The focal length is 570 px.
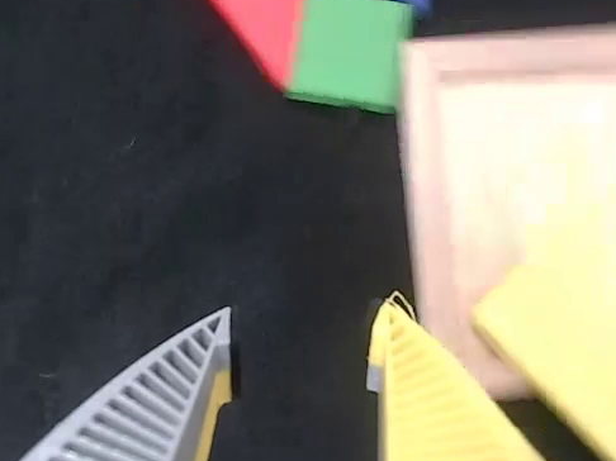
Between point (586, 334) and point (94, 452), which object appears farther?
point (586, 334)

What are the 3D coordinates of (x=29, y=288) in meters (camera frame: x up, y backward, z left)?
(-0.018, -0.176, 0.087)

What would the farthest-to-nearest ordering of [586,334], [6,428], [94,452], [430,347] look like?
[586,334]
[6,428]
[430,347]
[94,452]

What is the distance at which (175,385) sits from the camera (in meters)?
0.101

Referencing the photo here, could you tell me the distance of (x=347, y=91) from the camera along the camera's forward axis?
0.184 metres

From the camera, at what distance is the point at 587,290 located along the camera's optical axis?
7.81 inches

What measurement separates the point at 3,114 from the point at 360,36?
0.116 m

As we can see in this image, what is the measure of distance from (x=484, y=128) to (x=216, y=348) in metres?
0.128

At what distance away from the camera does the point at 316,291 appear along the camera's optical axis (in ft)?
0.617

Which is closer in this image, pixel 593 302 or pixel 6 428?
pixel 6 428

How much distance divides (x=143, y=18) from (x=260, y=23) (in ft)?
0.125

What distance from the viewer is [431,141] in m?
0.188

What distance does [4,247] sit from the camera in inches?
6.92

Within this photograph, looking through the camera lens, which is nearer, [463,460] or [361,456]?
[463,460]

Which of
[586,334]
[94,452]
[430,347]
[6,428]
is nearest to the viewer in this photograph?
[94,452]

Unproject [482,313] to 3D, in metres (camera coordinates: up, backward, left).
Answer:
(-0.027, -0.191, -0.056)

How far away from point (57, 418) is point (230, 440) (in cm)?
5.4

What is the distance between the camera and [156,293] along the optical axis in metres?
0.181

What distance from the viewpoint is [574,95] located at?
201 mm

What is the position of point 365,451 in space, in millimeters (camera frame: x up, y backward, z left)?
(-72, -188, -19)

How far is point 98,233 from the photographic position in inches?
7.08

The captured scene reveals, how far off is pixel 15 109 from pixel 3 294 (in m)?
0.059

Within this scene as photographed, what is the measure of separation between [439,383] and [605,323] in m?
0.120
